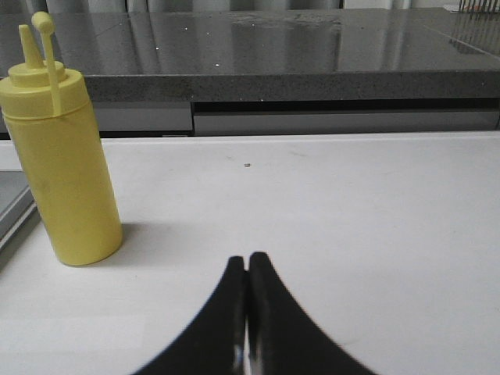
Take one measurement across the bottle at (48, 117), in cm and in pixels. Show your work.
True size ≈ 19.9 cm
Edges: (21, 25), (92, 262)
Size in pixels = sqrt((92 - 21)^2 + (262 - 25)^2) = 247 px
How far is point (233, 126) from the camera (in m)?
0.59
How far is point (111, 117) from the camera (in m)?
0.58
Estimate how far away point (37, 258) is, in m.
0.36
